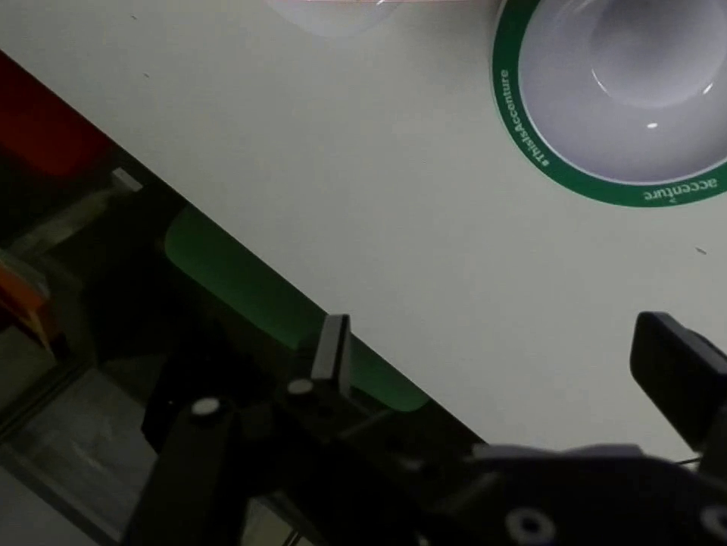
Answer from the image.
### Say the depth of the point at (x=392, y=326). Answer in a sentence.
The point at (x=392, y=326) sits about 63 cm away.

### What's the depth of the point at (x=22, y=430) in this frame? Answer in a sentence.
I'd estimate 260 cm.

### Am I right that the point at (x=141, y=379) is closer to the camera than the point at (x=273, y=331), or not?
no

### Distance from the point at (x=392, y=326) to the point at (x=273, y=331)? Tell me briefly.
Approximately 23 cm.

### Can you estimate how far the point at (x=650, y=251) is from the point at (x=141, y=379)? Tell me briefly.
approx 221 cm

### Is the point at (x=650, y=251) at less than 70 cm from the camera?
yes

